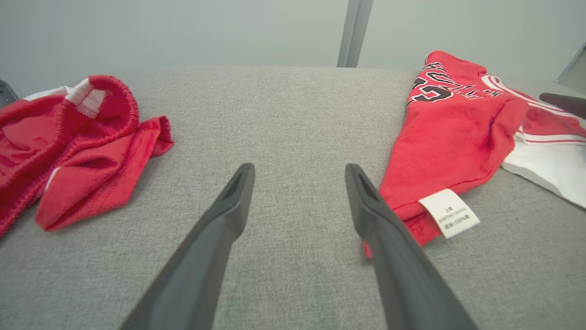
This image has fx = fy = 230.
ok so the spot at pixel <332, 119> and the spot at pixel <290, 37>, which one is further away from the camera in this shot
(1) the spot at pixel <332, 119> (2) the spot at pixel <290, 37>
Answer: 2
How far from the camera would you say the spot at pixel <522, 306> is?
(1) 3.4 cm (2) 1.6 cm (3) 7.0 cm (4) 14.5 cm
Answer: 4
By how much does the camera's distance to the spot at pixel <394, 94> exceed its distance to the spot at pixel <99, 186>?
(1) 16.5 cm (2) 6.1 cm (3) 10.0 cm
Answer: 1
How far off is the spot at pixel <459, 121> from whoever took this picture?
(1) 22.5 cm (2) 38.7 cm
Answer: 1
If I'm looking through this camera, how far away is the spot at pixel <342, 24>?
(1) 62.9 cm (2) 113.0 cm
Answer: 1
